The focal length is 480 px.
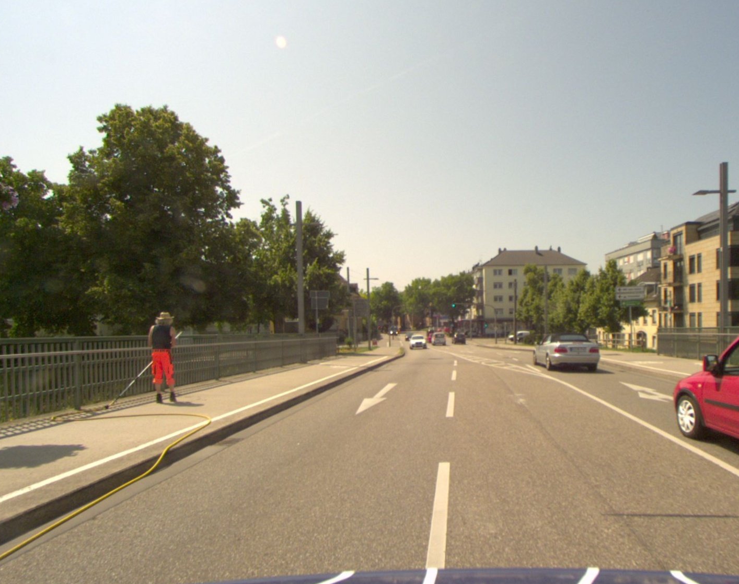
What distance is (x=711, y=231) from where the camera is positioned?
40.1m

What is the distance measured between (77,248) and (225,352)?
69.7ft

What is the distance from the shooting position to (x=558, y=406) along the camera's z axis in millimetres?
9030

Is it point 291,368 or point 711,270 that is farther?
point 711,270

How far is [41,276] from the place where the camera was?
102 ft

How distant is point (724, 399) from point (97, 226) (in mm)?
31087

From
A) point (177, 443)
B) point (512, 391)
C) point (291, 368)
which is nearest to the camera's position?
point (177, 443)

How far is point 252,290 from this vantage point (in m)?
30.5

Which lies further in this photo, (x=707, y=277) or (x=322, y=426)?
(x=707, y=277)

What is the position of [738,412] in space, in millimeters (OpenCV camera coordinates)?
(3951, 1267, 4504)

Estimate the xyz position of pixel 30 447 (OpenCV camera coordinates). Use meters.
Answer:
(-4.52, 2.14, 6.99)

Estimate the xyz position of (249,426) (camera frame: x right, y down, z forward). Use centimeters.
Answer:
(-196, 227, 817)

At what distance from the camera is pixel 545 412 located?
336 inches

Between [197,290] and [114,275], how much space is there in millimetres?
4354

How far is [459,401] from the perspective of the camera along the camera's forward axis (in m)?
10.5

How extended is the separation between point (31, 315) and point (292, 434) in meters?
28.3

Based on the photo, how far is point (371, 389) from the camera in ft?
44.0

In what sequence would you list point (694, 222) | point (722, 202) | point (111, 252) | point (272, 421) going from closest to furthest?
point (272, 421)
point (722, 202)
point (111, 252)
point (694, 222)

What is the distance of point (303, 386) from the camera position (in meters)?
13.3

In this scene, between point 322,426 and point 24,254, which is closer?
point 322,426

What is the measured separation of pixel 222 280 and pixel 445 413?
24710 mm

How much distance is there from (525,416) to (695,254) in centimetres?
4268

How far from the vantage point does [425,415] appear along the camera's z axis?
8.79m
